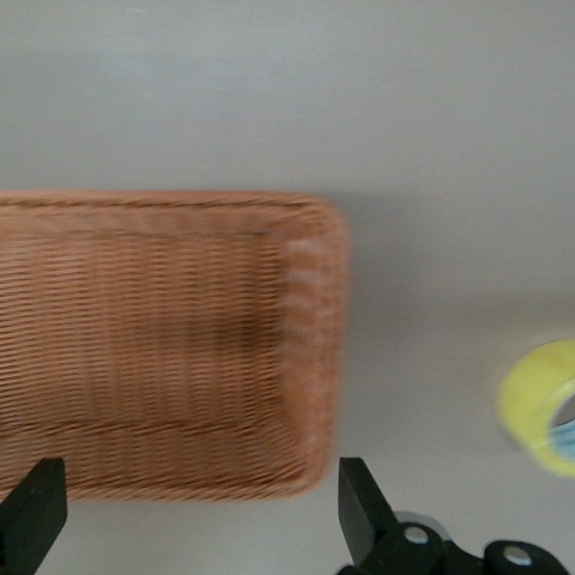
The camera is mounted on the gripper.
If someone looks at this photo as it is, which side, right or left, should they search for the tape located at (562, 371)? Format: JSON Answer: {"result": "right"}
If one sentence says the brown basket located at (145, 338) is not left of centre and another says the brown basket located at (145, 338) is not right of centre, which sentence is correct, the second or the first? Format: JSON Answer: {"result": "the second"}
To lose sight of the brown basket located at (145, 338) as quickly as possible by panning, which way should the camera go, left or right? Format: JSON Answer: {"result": "right"}
